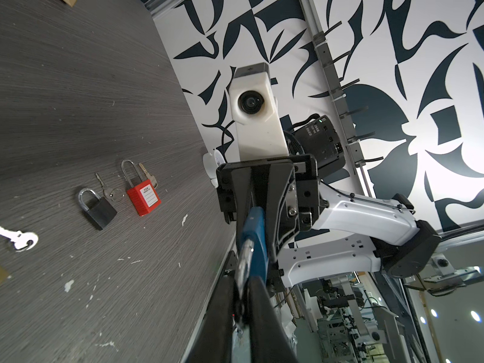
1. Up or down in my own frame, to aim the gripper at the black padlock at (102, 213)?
down
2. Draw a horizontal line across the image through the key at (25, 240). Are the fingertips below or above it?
below
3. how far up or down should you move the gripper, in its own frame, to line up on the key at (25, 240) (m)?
0.051m down
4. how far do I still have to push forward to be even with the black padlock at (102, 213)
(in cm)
15.2cm
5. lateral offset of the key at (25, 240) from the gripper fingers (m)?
0.201m left
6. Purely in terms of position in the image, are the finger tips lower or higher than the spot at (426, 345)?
higher
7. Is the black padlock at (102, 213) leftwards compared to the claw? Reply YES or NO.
YES
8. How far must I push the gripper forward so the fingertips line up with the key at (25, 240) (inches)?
3.4in
